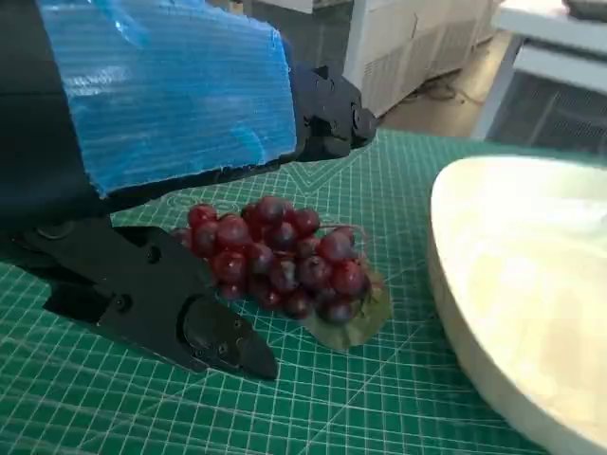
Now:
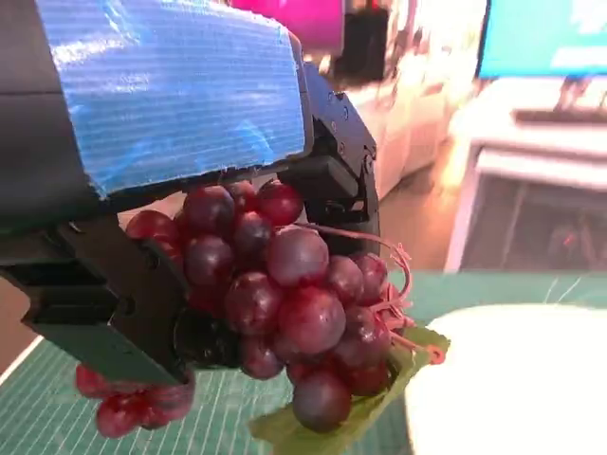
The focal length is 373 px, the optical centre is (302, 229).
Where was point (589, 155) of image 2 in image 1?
out of view
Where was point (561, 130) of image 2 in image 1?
out of view
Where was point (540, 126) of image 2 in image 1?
[594, 22]
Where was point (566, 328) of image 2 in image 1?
[583, 186]
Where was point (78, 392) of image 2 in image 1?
hidden
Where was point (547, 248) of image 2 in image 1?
hidden
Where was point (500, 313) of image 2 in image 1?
[522, 165]
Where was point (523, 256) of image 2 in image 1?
hidden
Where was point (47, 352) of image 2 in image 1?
hidden
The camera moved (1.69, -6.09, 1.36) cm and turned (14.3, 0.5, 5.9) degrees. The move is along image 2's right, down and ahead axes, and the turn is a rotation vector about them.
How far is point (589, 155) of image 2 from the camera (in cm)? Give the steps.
Same point in image 1: out of view, so can't triangulate
Estimated depth ≈ 101.1 cm
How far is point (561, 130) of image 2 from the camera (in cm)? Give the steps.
Same point in image 1: out of view, so can't triangulate
Estimated depth ≈ 105.2 cm
